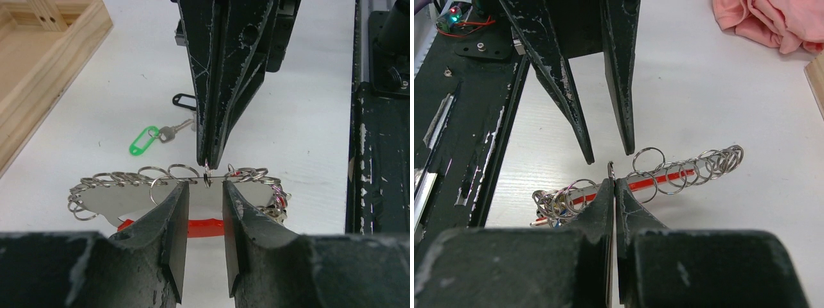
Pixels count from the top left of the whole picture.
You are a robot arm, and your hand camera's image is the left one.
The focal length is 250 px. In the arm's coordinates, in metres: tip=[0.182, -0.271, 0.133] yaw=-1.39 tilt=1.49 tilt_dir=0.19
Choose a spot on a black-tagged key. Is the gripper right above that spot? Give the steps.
Black-tagged key: at (184, 99)
Going straight down, the gripper lands at: (216, 220)
Gap right in the picture: about -0.047 m
Gap up in the picture: about 0.200 m
Picture right, in the arm's axes = (cos(yaw), sin(yaw)) = (cos(-1.39), sin(-1.39)) = (0.180, -0.984)
Picture up, in the arm's axes = (-sin(yaw), cos(yaw)) = (0.984, 0.180)
Move = gap right * picture right + gap up * picture up = -0.047 * (0.180, -0.984) + 0.200 * (0.984, 0.180) = (0.188, 0.082) m
Target = tip + move = (0.182, -0.271) + (0.188, 0.082) = (0.370, -0.189) m
Distance to move = sqrt(0.188^2 + 0.082^2) = 0.205 m
Lined up (within 0.02 m)? 0.205 >= 0.02, so no
